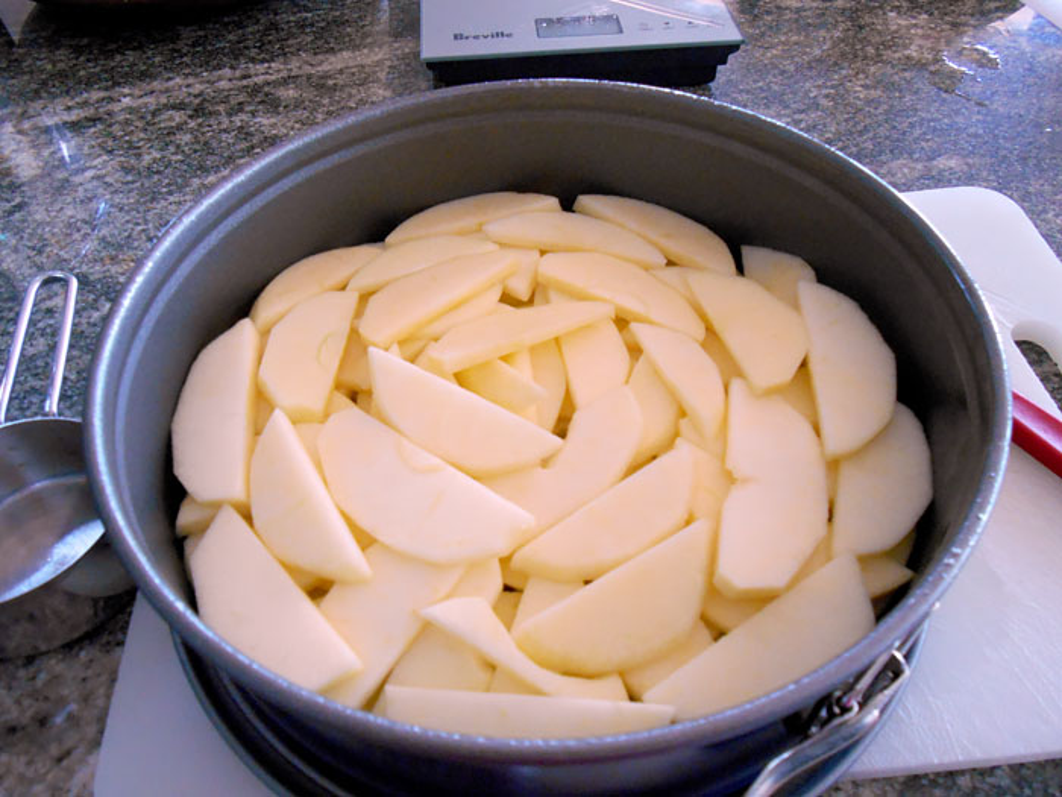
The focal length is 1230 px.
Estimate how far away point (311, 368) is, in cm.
39.6
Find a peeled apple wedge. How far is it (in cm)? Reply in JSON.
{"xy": [521, 714], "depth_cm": 31.4}
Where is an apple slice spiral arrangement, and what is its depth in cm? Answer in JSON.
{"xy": [548, 471], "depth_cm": 37.1}
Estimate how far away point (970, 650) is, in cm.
37.3
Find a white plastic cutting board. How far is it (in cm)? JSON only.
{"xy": [961, 652], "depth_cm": 37.2}
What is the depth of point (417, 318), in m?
0.407
